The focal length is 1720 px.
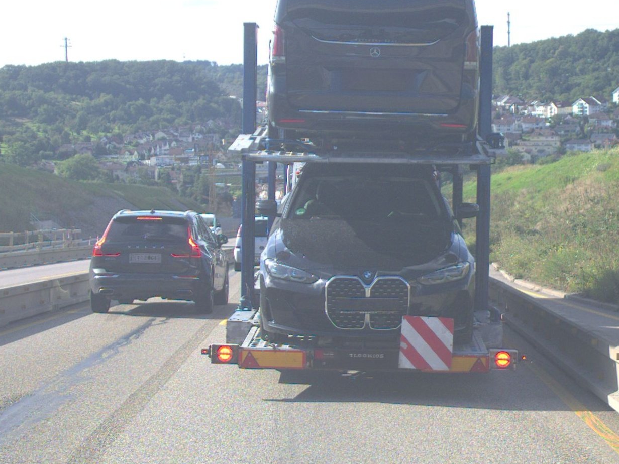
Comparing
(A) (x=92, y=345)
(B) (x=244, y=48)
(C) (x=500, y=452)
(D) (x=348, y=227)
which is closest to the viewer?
(C) (x=500, y=452)

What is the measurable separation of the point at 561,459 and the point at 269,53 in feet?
24.4

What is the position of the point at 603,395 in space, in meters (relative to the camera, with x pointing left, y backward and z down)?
(-2.55, -14.87, 1.41)

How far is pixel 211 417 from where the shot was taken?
13034 mm

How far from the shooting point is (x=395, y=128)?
1455cm

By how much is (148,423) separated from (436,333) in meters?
2.55

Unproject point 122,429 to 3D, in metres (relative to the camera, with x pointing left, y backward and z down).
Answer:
(1.32, -12.19, 1.39)

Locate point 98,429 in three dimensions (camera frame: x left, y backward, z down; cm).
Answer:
(149, -1217, 139)

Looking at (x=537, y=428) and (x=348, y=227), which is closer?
(x=537, y=428)

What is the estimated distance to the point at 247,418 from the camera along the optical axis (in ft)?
42.8

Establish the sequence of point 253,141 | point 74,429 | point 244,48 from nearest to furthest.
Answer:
point 74,429, point 253,141, point 244,48

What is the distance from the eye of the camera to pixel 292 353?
14.1 m

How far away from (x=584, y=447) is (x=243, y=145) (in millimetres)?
4703

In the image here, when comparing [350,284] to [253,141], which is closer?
[350,284]

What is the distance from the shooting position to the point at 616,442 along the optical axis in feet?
38.4

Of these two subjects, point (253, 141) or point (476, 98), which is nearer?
point (476, 98)

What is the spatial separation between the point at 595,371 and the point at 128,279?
11644mm

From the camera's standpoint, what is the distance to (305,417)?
43.1ft

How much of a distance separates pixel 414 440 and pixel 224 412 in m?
2.13

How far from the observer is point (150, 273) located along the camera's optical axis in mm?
25995

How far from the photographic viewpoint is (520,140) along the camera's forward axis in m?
15.2

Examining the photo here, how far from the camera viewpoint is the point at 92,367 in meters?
17.0

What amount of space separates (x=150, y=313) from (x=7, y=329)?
409 centimetres
